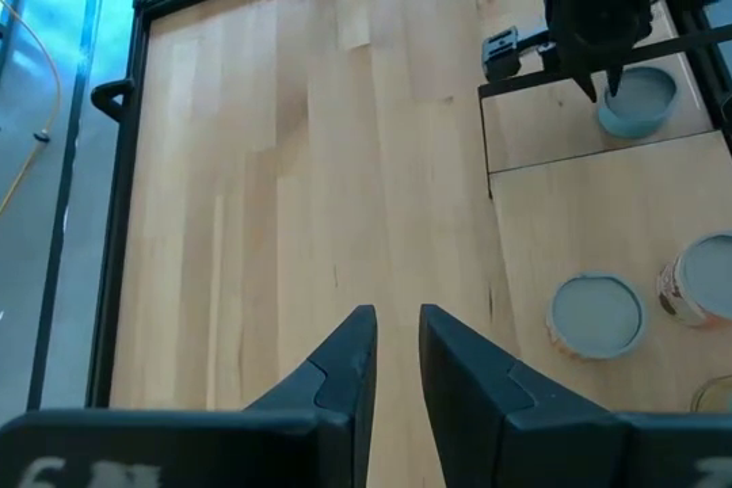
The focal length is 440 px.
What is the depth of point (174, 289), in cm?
57.5
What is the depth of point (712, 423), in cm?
3.5
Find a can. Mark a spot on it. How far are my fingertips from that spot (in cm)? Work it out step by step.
Where the fingertips would meet: pixel (394, 325), depth ≈ 11.0 cm
Can: pixel (721, 279), depth ≈ 30.4 cm
Ahead = object depth - fingertip depth = 30.4 - 11.0 = 19.4 cm
Right of the fingertips ≈ 24.8 cm
Down from the fingertips ≈ 0.3 cm
Straight-line distance = sqrt(ahead^2 + right^2 + down^2) = sqrt(19.4^2 + 24.8^2 + 0.3^2) = 31.5 cm
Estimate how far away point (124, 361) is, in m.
0.567
